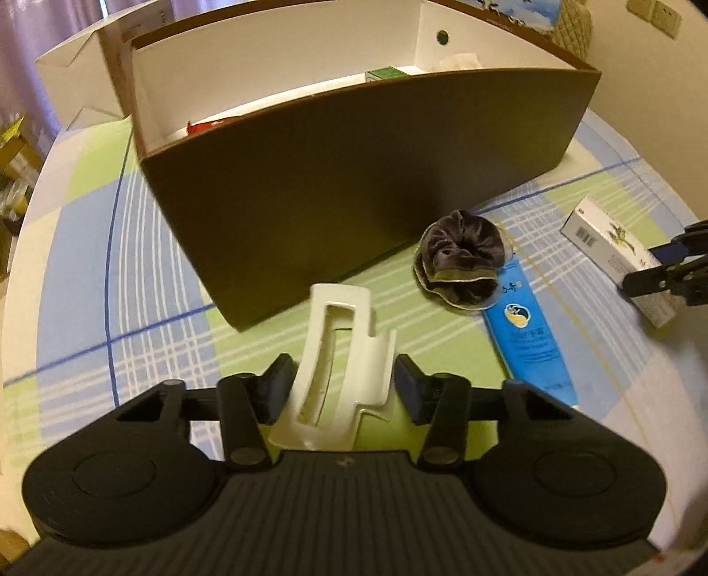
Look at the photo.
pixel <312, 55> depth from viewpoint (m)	0.302
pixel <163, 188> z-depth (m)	0.090
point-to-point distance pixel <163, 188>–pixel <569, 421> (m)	0.132
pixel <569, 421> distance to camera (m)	0.063
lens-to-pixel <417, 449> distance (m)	0.147
